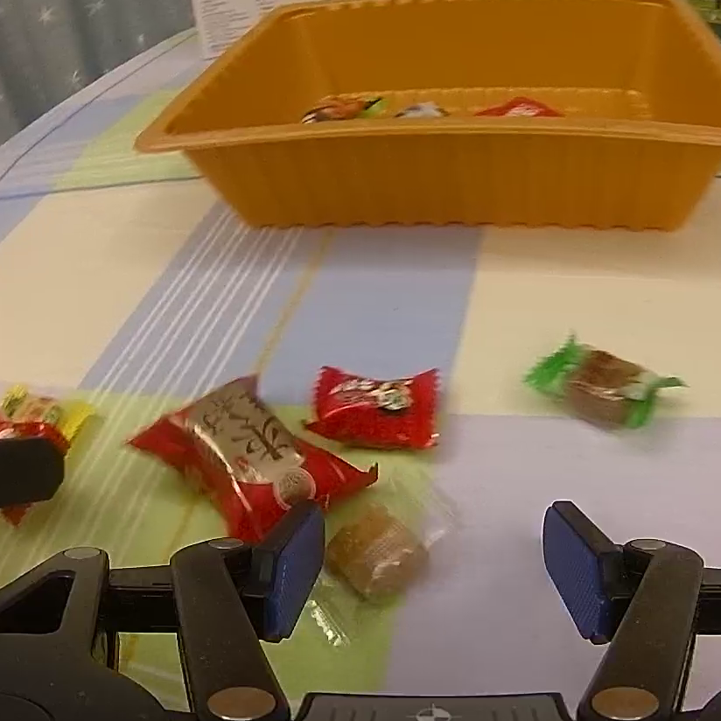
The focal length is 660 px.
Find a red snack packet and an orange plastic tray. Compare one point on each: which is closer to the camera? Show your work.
Red snack packet: pixel (358, 410), depth ≈ 19.2 cm
Orange plastic tray: pixel (654, 102), depth ≈ 35.7 cm
Depths: 19.2 < 35.7
Answer: red snack packet
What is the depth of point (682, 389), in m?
0.209
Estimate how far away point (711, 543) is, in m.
0.165
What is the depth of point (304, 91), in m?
0.398
